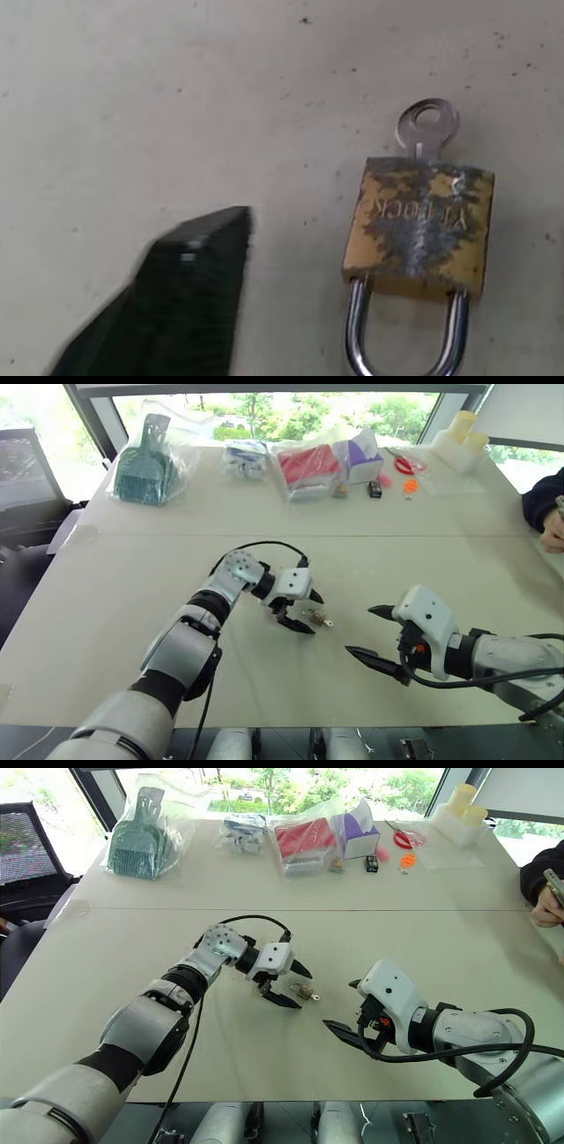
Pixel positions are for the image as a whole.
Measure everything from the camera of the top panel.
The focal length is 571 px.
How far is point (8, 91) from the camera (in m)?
0.12
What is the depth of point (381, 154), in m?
0.11
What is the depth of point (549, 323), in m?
0.09
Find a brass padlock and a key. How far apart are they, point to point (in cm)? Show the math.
Brass padlock: at (418, 226), depth ≈ 9.1 cm
Key: at (428, 126), depth ≈ 10.9 cm
Difference in the image plane ≈ 1.8 cm
Depth difference = 10.9 - 9.1 = 1.8 cm
Total distance = √(difference in the image plane² + depth difference²) = √(1.8² + 1.8²) = 2.5 cm
